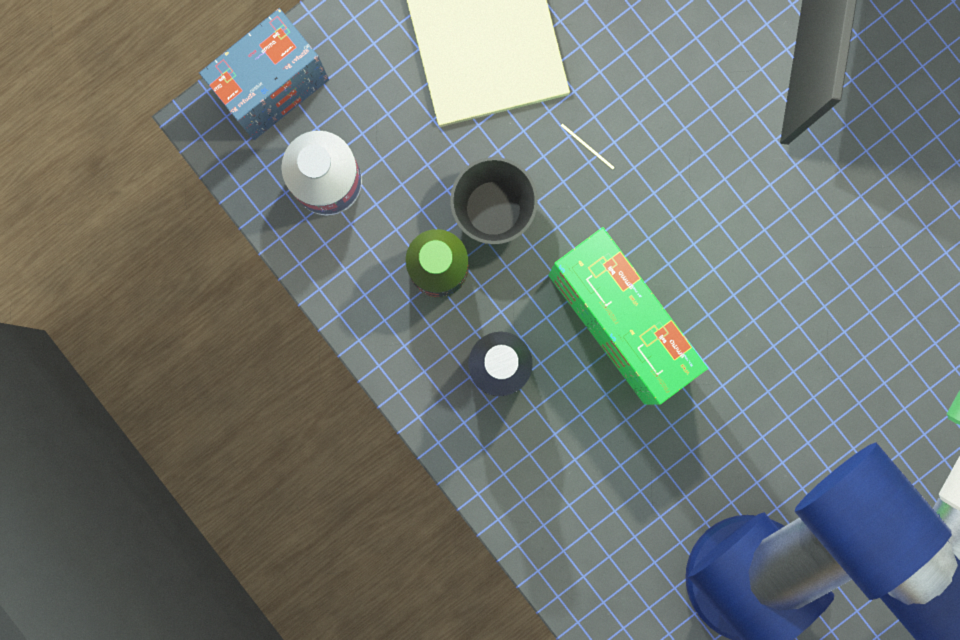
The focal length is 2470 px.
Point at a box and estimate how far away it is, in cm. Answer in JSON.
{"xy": [626, 319], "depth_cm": 223.3}
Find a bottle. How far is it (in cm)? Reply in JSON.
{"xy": [321, 172], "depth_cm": 224.9}
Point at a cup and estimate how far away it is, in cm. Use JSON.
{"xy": [494, 200], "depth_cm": 244.5}
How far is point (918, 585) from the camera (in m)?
2.178
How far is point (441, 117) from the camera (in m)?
2.430
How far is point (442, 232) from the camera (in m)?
2.312
